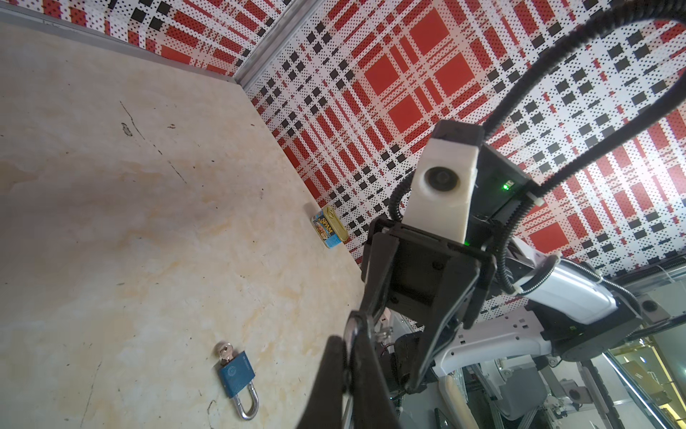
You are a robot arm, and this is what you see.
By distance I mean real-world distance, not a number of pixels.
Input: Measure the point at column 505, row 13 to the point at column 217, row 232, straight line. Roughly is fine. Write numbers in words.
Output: Seventy-four centimetres.
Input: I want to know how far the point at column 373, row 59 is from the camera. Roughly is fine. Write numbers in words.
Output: Sixty-four centimetres.
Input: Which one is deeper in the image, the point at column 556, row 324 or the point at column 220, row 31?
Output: The point at column 220, row 31.
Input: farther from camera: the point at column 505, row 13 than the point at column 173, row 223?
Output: Yes.
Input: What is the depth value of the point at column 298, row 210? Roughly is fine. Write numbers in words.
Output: Sixty-two centimetres.
